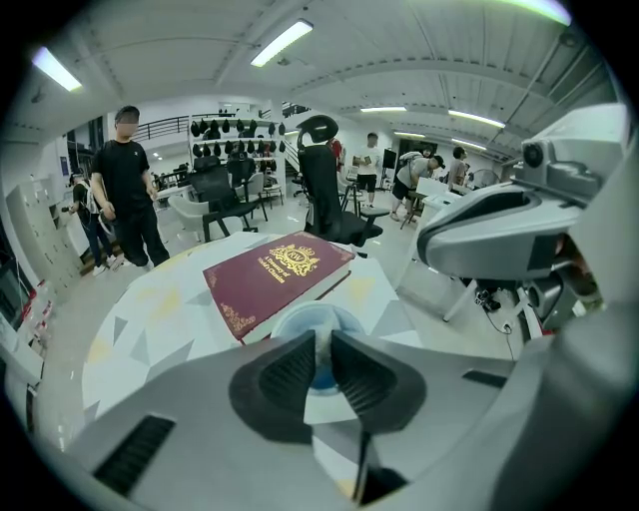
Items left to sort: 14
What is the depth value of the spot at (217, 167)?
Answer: Approximately 156.7 centimetres.
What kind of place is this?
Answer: A large indoor workspace
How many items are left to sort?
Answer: 14 items
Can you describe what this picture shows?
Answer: A robot's gripper is at a table with a dark red, gold-decorated book and a pale blue cup, in a large room with chairs and several people in the background.
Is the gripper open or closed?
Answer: Nearly closed
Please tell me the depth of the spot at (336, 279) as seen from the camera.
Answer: Approximately 25.6 centimetres.
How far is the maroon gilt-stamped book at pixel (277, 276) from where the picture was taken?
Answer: Approximately 21.2 centimetres.
